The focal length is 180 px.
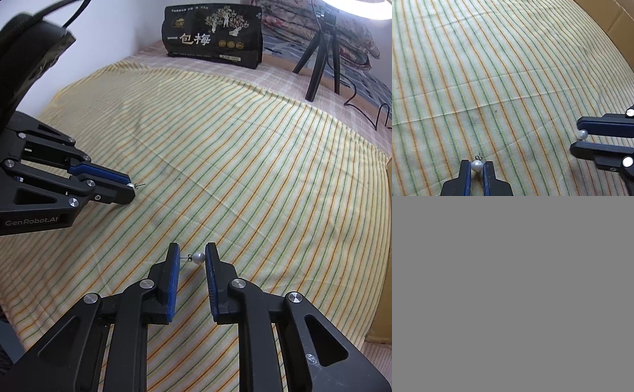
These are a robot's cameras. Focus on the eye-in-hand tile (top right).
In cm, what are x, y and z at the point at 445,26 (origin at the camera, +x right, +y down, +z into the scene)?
(-6.8, -7.8, 17.1)

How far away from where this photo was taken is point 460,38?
168mm

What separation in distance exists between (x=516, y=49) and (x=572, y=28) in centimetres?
11.0

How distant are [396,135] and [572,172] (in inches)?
5.71

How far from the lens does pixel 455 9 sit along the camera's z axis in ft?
0.618

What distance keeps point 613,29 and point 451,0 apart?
0.244 metres

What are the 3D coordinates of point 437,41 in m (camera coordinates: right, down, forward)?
(-0.070, -0.057, 0.159)

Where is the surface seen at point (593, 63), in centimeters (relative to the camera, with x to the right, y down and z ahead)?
(10.3, -4.6, 21.0)

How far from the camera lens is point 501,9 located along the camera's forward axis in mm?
211

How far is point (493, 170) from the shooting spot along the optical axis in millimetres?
102

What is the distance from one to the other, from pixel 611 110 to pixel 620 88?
1.72 inches

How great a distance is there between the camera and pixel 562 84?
0.175 meters

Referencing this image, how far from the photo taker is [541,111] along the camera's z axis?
15.4 cm

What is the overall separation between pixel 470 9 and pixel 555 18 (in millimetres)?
117

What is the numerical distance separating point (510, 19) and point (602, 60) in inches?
5.18

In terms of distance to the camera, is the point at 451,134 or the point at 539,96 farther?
the point at 539,96

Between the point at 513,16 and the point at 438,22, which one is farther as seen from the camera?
the point at 513,16

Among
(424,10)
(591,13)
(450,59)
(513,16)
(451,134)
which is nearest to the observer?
(451,134)

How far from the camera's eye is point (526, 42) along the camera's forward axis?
0.187 meters

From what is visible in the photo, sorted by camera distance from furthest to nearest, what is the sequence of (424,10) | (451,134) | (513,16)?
(513,16)
(424,10)
(451,134)

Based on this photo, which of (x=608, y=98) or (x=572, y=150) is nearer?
(x=572, y=150)

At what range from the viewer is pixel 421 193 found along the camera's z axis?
0.321 feet

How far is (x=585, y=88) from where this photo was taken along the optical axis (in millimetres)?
184
